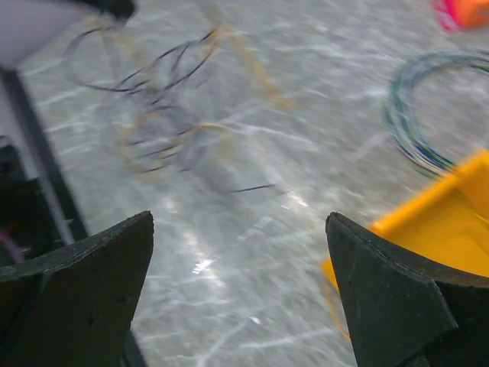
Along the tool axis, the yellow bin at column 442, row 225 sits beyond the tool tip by 9.0 centimetres.
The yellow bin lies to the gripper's right.
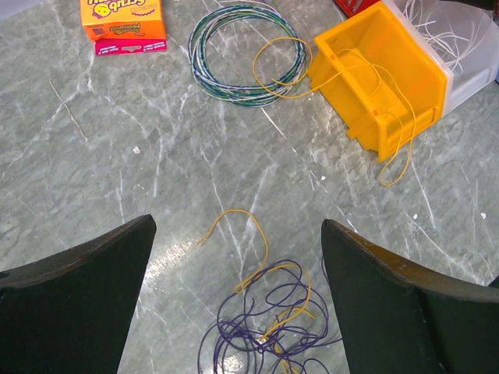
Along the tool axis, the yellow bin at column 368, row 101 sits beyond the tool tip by 24.0 centimetres.
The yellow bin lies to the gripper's right.
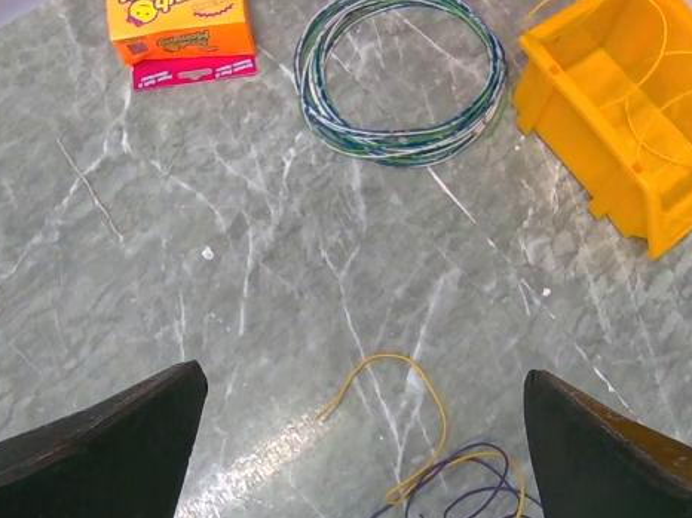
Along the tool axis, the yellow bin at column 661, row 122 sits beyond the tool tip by 34.5 centimetres.
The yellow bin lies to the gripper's right.
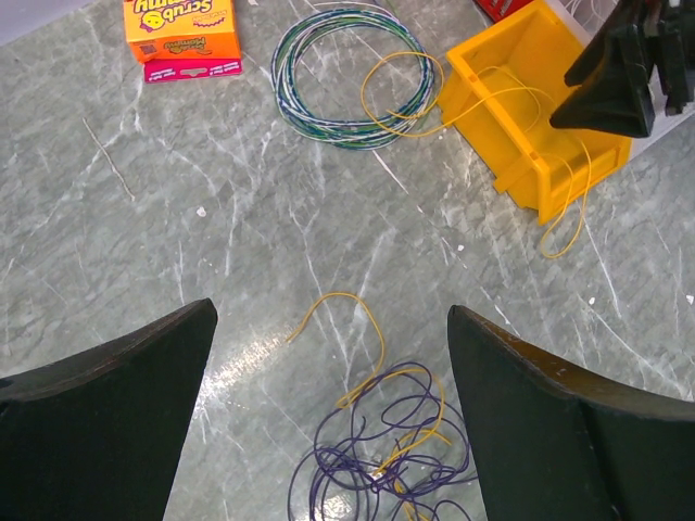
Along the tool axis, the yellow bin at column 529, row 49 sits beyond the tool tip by 37.2 centimetres.
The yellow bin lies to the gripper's right.
